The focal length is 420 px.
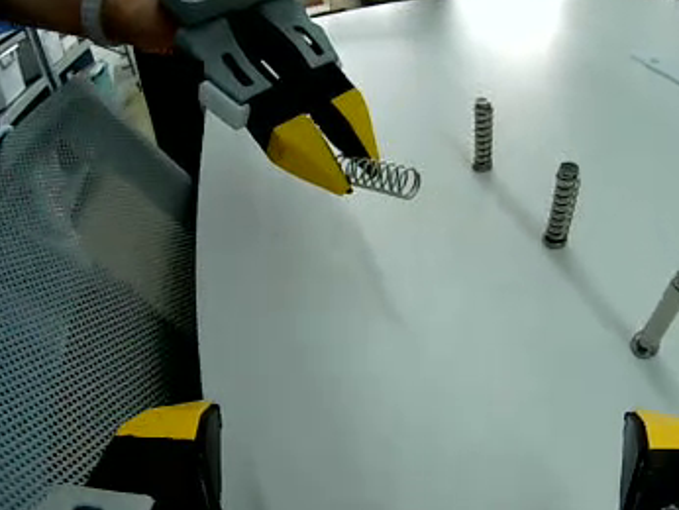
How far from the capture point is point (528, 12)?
58.7cm

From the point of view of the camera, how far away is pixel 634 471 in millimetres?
63

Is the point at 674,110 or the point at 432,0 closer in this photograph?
the point at 674,110

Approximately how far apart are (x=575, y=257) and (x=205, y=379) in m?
0.234

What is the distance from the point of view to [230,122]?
20.6cm

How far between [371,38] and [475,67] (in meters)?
0.210

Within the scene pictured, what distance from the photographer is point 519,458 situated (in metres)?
0.162

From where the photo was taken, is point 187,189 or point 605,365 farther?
point 187,189

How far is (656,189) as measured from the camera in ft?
0.824

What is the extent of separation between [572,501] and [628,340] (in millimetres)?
96

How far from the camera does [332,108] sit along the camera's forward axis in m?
0.214

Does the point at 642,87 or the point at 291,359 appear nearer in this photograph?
the point at 291,359

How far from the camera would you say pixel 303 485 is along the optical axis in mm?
175

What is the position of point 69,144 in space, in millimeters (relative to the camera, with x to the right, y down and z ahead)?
(-216, -78, 269)

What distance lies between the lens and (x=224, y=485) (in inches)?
7.07

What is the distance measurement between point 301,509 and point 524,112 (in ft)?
1.218

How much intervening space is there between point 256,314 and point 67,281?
12.9 centimetres

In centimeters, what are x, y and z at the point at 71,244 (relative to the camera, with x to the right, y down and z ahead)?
(-18.7, -0.2, 24.6)

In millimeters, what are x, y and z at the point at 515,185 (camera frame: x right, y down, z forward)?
(130, -51, 286)

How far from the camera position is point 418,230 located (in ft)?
0.897

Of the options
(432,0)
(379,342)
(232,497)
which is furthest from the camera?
(432,0)

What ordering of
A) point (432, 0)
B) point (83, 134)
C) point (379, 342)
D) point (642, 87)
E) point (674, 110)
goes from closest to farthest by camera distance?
point (379, 342) → point (83, 134) → point (674, 110) → point (642, 87) → point (432, 0)

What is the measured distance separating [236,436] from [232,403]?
0.020m
